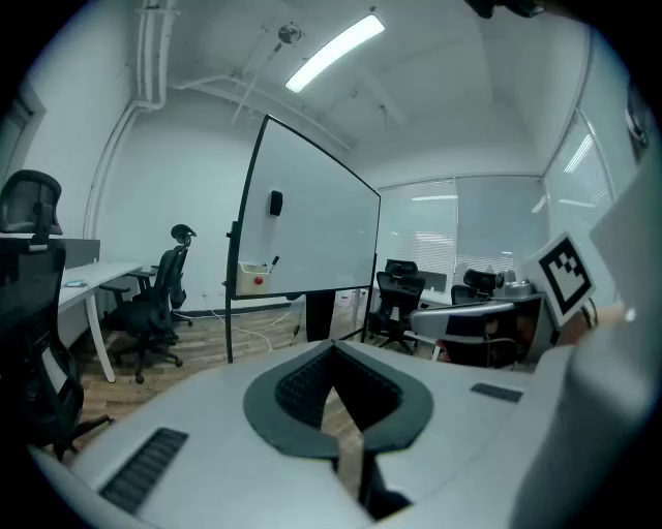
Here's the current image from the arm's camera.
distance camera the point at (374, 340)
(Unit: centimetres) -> 204.0cm.
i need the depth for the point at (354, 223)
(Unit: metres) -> 1.155m.
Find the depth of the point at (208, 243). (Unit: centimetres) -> 185.9cm.
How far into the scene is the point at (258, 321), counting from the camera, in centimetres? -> 211.4cm.
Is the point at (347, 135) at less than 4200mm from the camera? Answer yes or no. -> Yes.
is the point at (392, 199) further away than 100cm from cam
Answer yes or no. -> Yes.
